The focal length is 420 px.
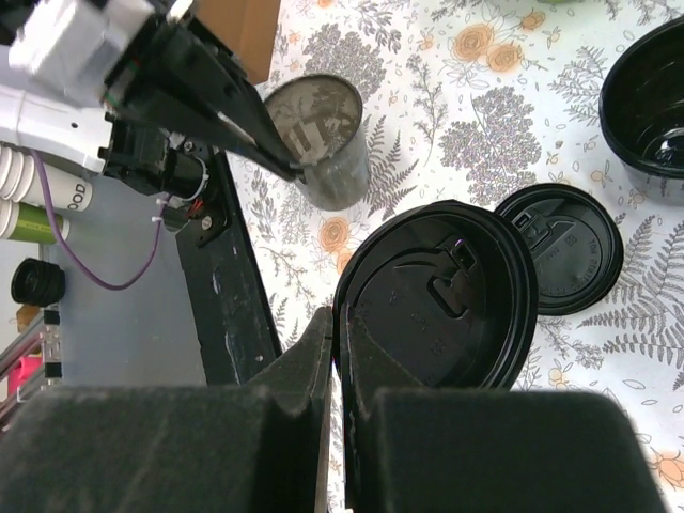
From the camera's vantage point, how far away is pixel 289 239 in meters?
0.50

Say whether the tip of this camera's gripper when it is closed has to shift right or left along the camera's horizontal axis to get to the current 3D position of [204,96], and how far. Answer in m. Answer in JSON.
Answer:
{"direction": "left", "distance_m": 0.082}

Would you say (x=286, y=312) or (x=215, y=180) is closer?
(x=286, y=312)

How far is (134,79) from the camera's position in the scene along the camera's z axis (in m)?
0.23

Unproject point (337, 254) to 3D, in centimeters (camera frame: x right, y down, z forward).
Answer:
(-0.6, -0.7, 45.6)

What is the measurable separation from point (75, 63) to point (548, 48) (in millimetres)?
367

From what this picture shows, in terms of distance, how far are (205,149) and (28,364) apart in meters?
0.59

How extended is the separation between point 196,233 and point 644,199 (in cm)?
52.8

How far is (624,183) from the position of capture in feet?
1.03

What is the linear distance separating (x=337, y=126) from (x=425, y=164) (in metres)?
0.13

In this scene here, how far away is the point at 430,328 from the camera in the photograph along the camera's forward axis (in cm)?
16.0

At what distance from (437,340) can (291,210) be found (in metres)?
0.37

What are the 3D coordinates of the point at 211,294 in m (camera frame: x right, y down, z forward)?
(-0.177, 0.045, 0.564)

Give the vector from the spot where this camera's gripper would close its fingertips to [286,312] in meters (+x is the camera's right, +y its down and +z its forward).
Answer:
(-0.062, 0.039, 0.330)

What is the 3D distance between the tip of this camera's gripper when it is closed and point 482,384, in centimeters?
5.9

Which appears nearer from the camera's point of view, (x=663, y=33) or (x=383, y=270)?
(x=383, y=270)

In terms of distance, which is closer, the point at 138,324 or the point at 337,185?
the point at 337,185

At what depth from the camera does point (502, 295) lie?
0.521 ft

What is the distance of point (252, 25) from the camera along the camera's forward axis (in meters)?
0.56

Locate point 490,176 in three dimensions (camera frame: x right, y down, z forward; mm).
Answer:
(133, -76, 376)

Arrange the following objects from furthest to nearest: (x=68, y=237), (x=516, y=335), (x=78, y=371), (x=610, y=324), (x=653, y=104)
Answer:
(x=68, y=237)
(x=78, y=371)
(x=610, y=324)
(x=653, y=104)
(x=516, y=335)

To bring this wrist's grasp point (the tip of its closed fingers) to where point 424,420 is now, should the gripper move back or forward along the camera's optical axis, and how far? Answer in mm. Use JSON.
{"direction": "back", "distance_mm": 117}

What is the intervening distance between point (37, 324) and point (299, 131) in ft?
2.59

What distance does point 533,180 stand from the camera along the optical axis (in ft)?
1.16

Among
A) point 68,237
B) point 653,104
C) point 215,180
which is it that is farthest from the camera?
point 68,237

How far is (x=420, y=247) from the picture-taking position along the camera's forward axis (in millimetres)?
160

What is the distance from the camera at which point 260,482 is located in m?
0.03
